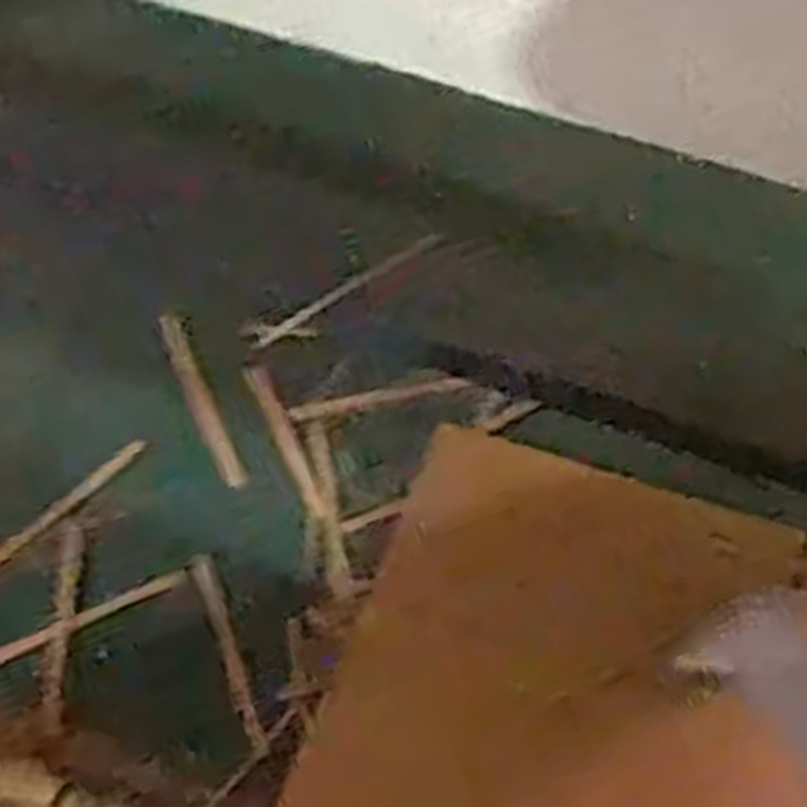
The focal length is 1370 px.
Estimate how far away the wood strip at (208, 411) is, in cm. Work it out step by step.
Endpoints: (163, 313), (237, 489)
Physical size ≈ 12.9 cm
Size in pixels = √((237 − 163)² + (489 − 313)²) = 191 px
Distance from the camera = focal length × physical size ÷ size in pixels = 1370 × 12.9 ÷ 191 = 92.5 cm
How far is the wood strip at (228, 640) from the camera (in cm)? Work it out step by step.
Endpoints: (196, 554), (262, 748)
Physical size ≈ 12.9 cm
Size in pixels = √((262 − 196)² + (748 − 554)²) = 205 px
Distance from the camera = focal length × physical size ÷ size in pixels = 1370 × 12.9 ÷ 205 = 86.2 cm
